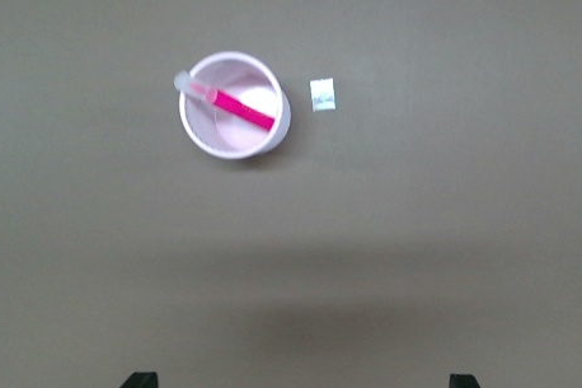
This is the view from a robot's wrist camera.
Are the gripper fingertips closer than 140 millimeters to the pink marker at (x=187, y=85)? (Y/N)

N

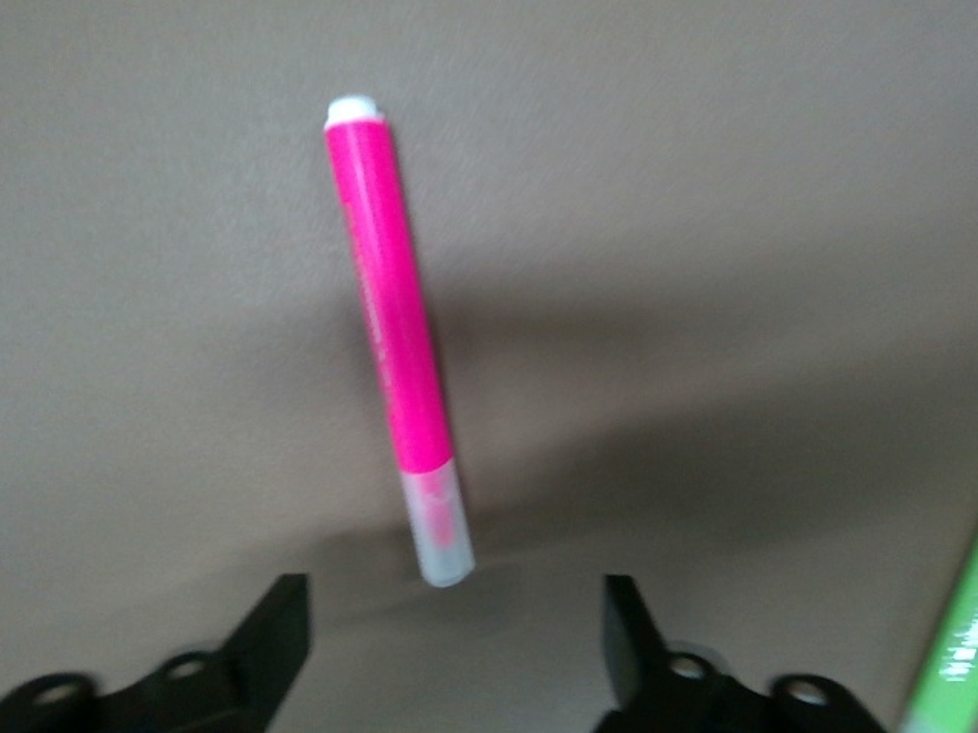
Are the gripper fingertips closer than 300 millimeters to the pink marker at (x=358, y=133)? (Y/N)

Y

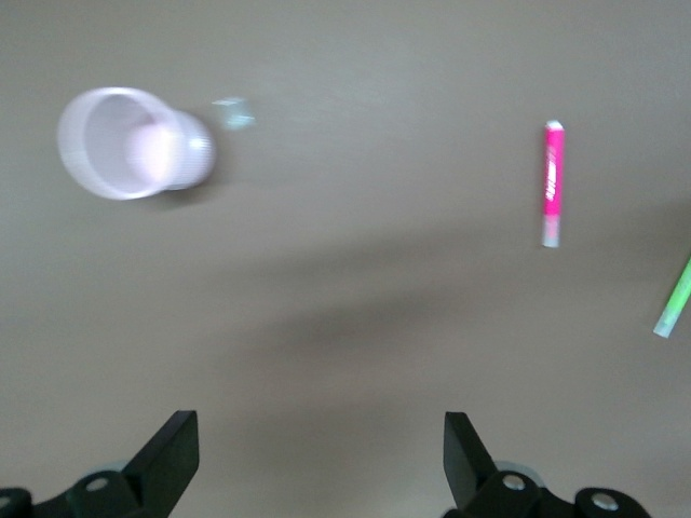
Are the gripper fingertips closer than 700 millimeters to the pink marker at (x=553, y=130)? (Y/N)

Y

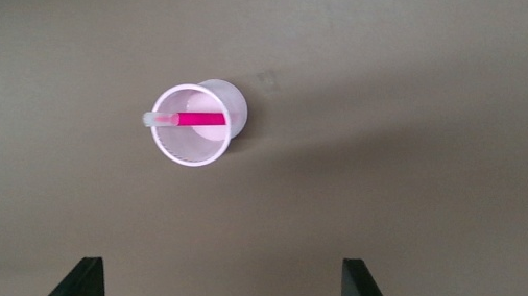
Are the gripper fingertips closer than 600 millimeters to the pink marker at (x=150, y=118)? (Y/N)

Y

